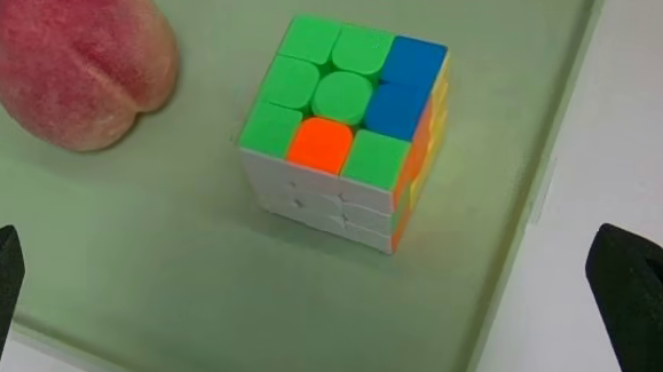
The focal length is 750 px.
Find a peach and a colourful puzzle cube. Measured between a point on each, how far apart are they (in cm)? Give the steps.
Peach: at (77, 46), depth ≈ 26.1 cm
Colourful puzzle cube: at (347, 120), depth ≈ 24.1 cm
Offset in the image plane ≈ 9.7 cm
Depth offset = 26.1 - 24.1 = 2.0 cm
Total distance = √(offset in the image plane² + depth offset²) = √(9.7² + 2.0²) = 9.9 cm
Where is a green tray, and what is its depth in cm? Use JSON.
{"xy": [306, 335], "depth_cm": 27.9}
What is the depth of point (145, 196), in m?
0.311
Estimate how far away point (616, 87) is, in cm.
28.6
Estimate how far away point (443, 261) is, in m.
0.277
